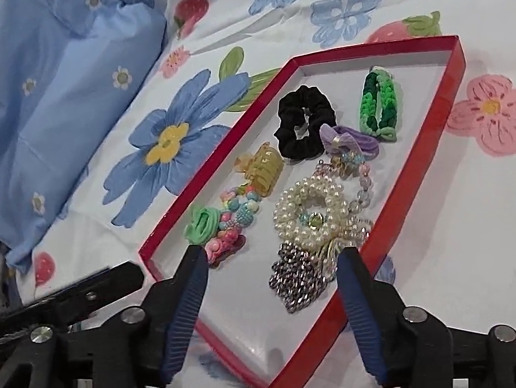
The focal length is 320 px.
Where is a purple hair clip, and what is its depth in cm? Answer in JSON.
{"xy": [338, 139], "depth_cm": 23.7}
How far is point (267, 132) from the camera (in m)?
0.343
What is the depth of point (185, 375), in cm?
16.0
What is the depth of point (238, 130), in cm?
35.0
